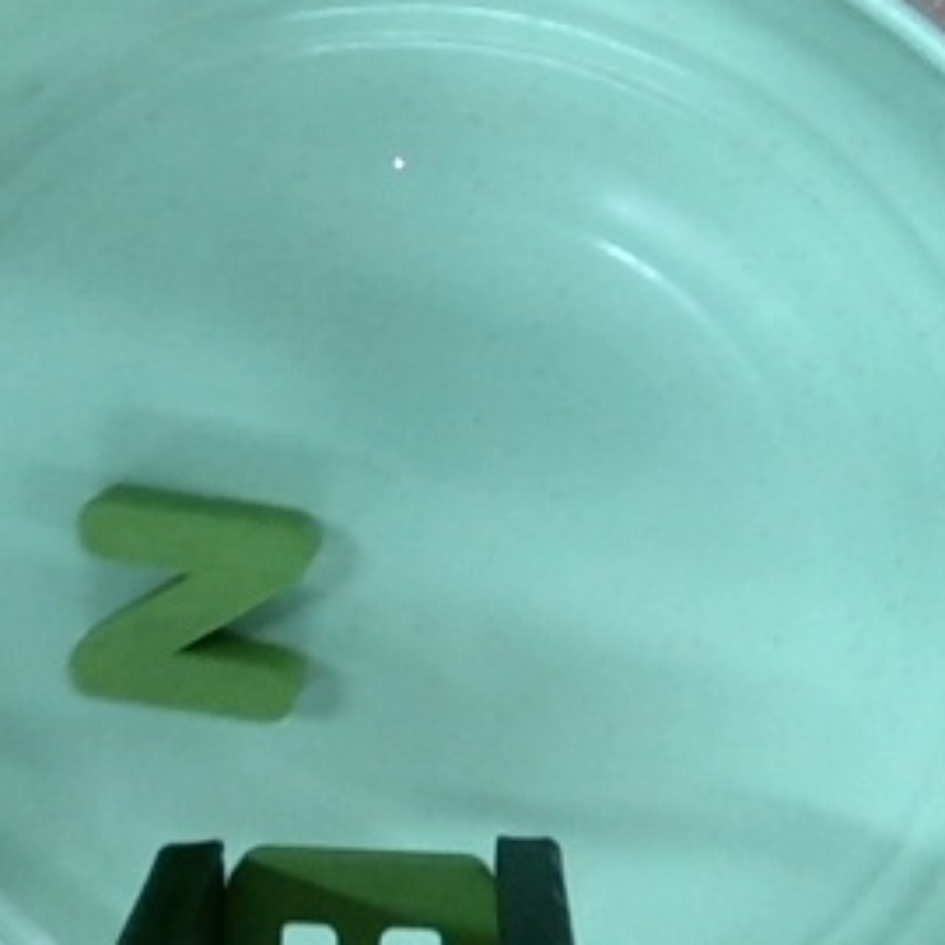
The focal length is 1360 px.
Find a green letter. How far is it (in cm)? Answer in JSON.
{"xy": [169, 652], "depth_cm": 18.5}
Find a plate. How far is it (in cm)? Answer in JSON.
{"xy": [488, 208], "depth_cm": 17.5}
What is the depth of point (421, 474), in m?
0.184
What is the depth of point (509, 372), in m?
0.180
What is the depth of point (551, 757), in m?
0.192
